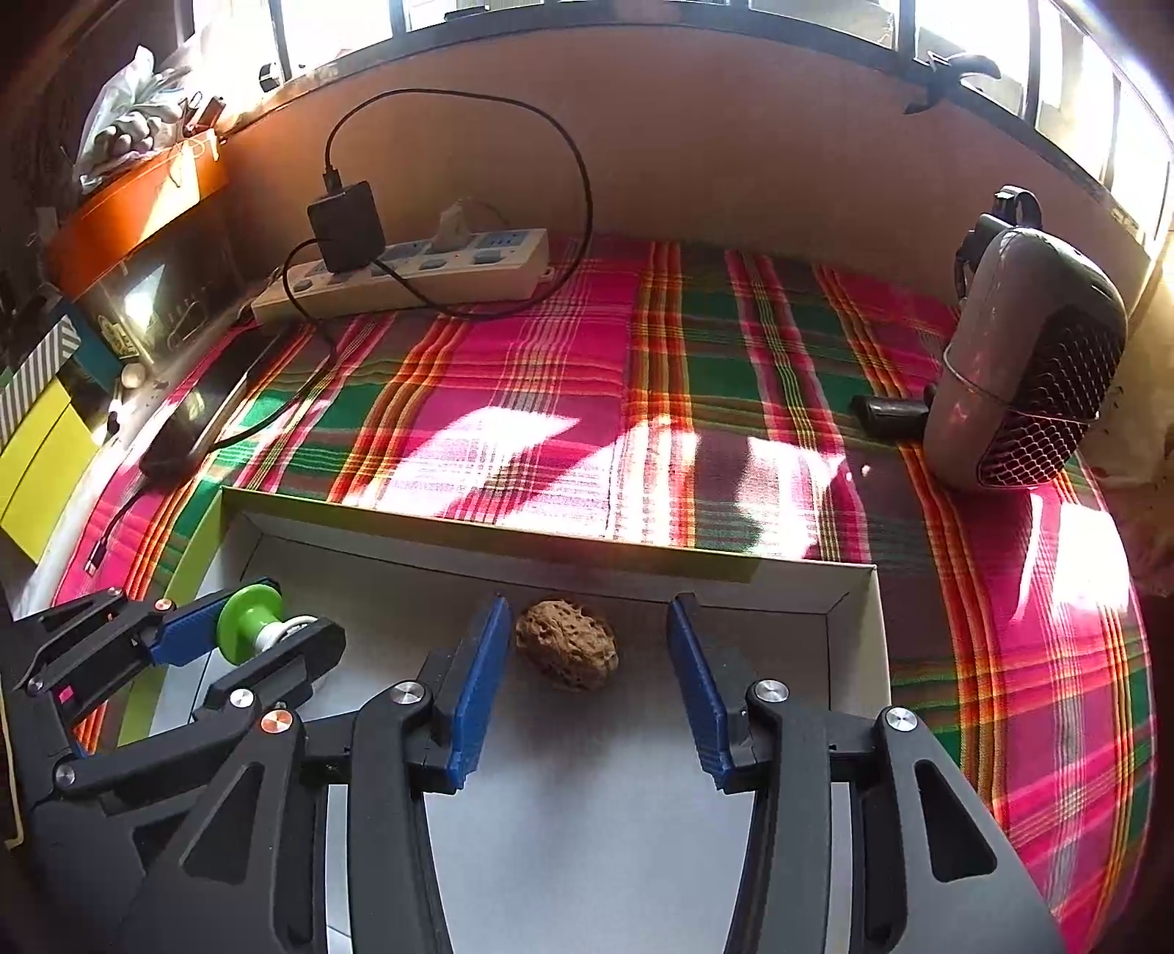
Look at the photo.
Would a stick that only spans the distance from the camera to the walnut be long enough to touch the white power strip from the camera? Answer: no
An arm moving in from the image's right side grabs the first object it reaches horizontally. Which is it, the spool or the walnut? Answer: the walnut
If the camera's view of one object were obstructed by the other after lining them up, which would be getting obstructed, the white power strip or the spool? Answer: the white power strip
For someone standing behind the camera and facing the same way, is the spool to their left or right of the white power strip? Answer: left
